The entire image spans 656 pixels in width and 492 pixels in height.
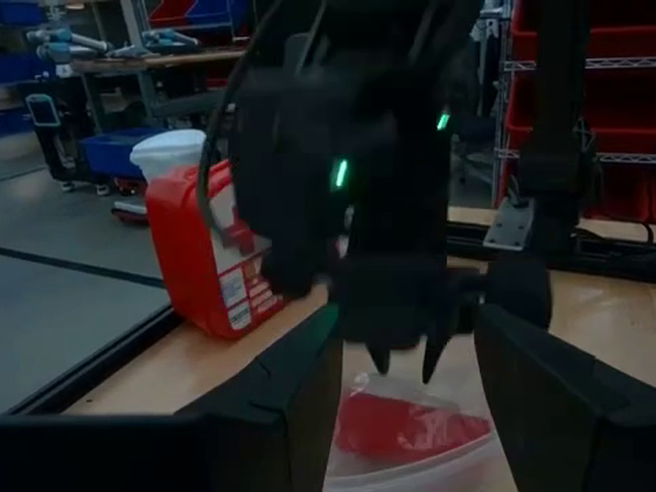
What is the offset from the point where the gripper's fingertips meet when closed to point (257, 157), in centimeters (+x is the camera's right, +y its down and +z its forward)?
(-5.2, -5.8, 8.9)

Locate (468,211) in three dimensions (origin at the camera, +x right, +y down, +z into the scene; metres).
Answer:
(0.227, -0.057, 0.697)

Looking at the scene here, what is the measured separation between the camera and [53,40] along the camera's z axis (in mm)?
3799

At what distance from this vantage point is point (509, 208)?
641mm

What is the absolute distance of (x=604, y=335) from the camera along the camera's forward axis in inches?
15.79

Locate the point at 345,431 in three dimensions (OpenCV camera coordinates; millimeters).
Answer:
(12, 129, 307)

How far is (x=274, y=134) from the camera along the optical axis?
0.186 metres

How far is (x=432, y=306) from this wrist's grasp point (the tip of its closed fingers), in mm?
124

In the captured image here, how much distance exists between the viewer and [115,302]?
87.37 inches

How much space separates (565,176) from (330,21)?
1.115 ft

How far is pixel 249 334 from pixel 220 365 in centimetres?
5.0

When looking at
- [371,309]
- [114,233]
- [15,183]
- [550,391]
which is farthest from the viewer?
[15,183]

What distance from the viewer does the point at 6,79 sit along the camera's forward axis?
4435 mm

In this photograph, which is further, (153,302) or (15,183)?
(15,183)

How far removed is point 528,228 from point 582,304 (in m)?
0.155

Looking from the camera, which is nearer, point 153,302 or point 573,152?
point 573,152

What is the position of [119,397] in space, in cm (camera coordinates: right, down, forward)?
(-18.2, 13.3, 40.5)

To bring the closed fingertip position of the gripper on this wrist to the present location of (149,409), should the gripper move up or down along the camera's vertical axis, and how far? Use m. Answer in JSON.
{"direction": "down", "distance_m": 0.118}

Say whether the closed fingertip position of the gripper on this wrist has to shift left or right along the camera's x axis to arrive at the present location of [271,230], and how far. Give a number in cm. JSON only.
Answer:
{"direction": "left", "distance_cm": 4.7}

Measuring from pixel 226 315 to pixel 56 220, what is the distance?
3494mm

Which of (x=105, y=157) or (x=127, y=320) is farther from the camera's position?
(x=105, y=157)

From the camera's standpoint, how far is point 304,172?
0.182m

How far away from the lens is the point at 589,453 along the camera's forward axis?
0.192 feet

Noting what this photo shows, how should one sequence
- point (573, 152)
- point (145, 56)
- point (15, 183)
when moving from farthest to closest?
point (15, 183) → point (145, 56) → point (573, 152)

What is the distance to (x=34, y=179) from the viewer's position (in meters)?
4.582

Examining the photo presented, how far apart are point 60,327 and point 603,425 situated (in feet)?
7.791

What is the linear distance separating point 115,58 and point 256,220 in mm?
4021
